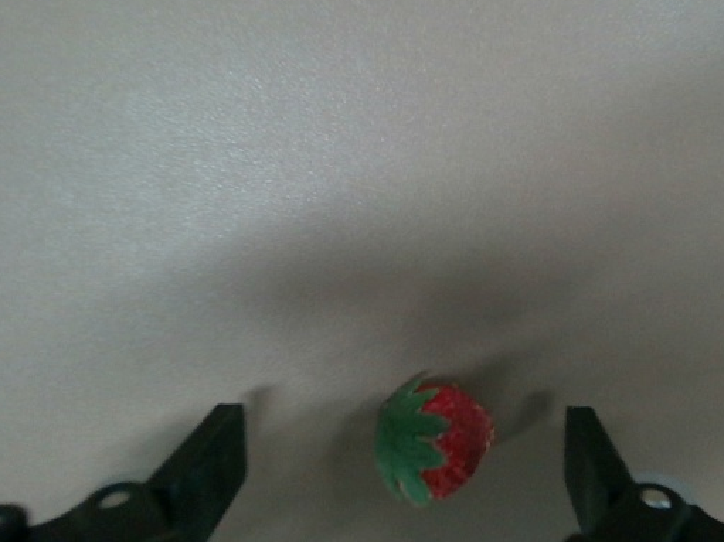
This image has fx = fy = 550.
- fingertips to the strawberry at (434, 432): 20 mm
